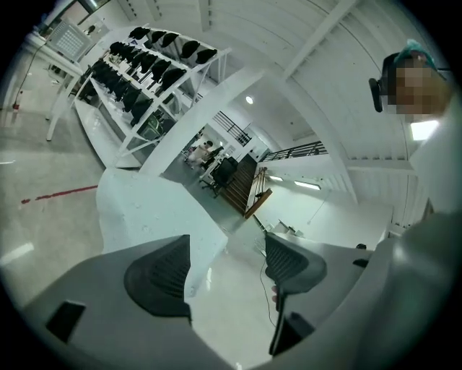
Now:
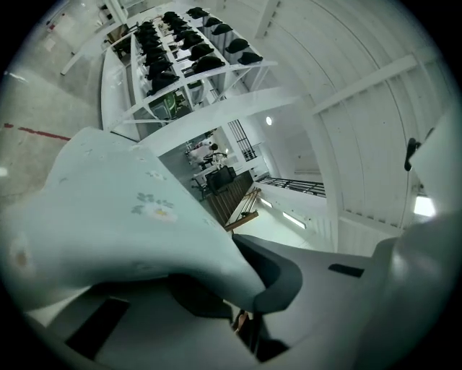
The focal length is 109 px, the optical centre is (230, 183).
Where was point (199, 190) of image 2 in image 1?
[210, 188]
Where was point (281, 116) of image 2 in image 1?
[259, 91]
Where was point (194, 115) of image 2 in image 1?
[179, 124]
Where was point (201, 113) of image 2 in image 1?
[185, 120]
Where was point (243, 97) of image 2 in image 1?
[215, 91]
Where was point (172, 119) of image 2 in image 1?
[162, 136]
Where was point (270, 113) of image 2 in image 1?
[247, 92]
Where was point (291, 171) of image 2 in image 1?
[289, 140]
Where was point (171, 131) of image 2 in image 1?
[164, 147]
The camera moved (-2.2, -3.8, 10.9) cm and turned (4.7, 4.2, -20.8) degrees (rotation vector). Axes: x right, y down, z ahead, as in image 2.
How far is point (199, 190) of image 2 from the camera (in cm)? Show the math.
In image 1: (210, 188)
Lens distortion: small
With the camera's turn undone = (210, 188) rotated by (-4.7, -4.2, 20.8) degrees = (200, 188)
Parallax in y = 188 − 190 = -2 px, too small to triangulate
Depth by eye ≈ 281.8 cm
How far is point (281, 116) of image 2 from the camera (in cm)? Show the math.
In image 1: (259, 91)
Lens distortion: too large to triangulate
Depth by eye ≈ 561.6 cm
